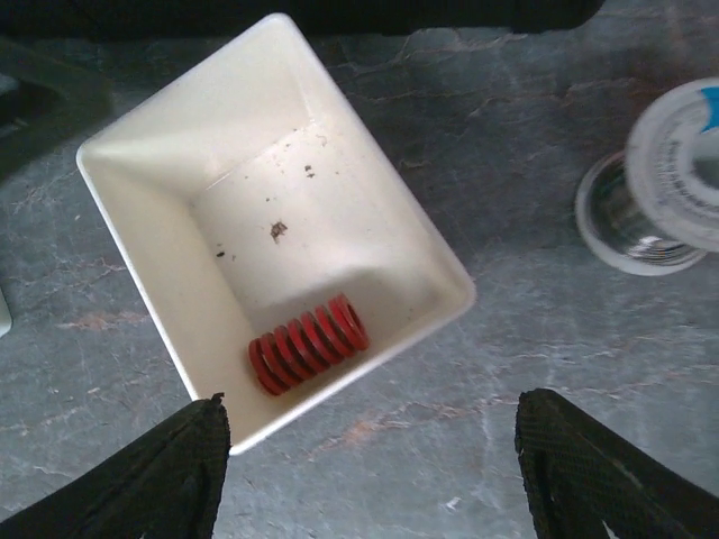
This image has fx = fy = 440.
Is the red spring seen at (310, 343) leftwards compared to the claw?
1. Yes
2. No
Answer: 1
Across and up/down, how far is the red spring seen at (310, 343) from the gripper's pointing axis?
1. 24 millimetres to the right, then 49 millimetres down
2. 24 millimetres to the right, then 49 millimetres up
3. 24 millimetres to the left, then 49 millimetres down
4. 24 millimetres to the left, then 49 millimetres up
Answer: 3
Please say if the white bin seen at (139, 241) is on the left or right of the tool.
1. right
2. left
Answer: 2
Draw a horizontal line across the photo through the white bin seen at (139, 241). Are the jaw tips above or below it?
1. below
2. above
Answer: 1
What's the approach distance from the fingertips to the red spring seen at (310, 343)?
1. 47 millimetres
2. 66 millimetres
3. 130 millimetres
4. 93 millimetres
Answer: 4
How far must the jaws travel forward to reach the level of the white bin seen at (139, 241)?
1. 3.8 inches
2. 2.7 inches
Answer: 1
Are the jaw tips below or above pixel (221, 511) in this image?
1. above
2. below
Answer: 1
